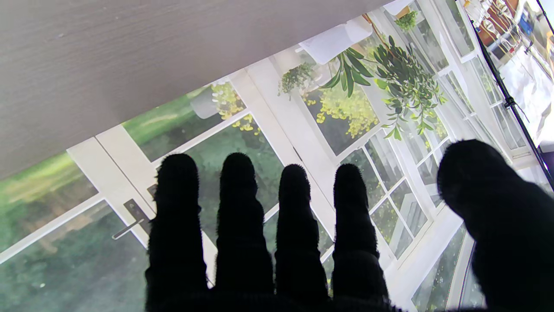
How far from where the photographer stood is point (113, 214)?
0.383 m

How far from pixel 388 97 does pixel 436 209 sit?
0.401 m

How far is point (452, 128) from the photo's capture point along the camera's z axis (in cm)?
88.3

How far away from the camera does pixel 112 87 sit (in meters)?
0.284

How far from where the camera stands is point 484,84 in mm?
1055

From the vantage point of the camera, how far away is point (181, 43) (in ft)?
0.937

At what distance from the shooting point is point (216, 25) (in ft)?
0.966

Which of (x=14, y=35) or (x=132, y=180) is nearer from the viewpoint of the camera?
(x=14, y=35)

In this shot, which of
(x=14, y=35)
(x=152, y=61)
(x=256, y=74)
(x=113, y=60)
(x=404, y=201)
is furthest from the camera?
(x=404, y=201)

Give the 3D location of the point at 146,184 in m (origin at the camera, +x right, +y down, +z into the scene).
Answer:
(-0.235, 0.053, 0.405)

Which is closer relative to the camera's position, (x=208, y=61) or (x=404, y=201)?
(x=208, y=61)

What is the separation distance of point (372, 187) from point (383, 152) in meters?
0.109

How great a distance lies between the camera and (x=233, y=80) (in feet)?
1.608

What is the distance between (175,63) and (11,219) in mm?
330

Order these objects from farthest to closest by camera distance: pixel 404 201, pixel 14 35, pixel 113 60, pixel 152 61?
pixel 404 201, pixel 152 61, pixel 113 60, pixel 14 35

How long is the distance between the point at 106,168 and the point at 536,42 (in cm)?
287.0

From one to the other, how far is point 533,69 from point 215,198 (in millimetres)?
2567

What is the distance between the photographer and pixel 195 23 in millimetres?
266

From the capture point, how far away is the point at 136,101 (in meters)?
0.353

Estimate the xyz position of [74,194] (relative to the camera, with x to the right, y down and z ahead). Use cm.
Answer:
(-32.7, 6.3, 36.6)

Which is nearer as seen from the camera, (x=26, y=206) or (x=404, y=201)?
(x=26, y=206)

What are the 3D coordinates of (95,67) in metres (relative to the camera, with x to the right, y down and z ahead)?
(-0.187, -0.086, 0.233)

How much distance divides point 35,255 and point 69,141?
17.3 cm
